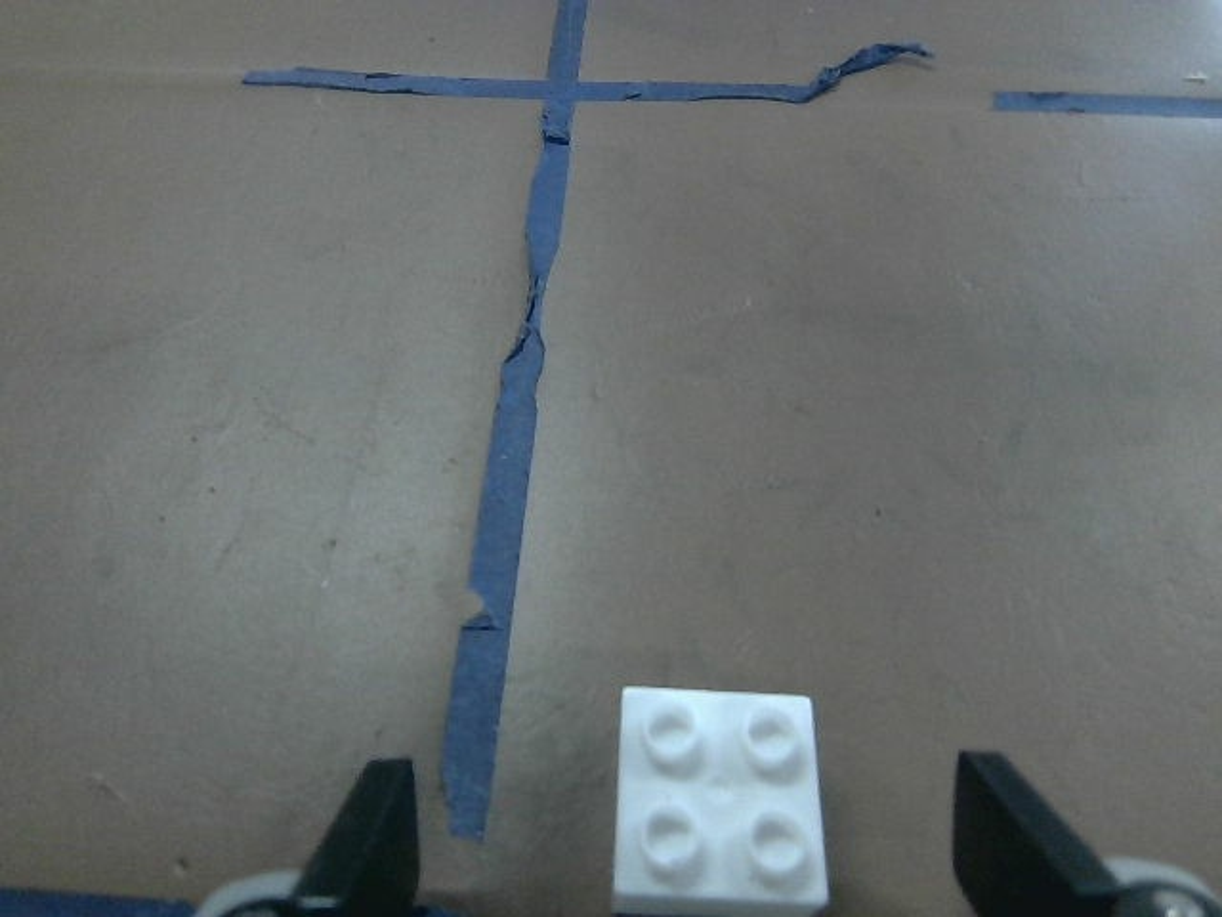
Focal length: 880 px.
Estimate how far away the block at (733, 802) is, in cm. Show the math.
True size ≈ 3.1 cm
Edge pixels: (617, 802), (818, 802)
Size in pixels = 818 − 617 = 201 px
Depth = focal length × true size ÷ size in pixels = 880 × 3.1 ÷ 201 = 13.6 cm
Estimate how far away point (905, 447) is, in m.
0.20
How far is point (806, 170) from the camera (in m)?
0.26
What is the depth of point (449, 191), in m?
0.25
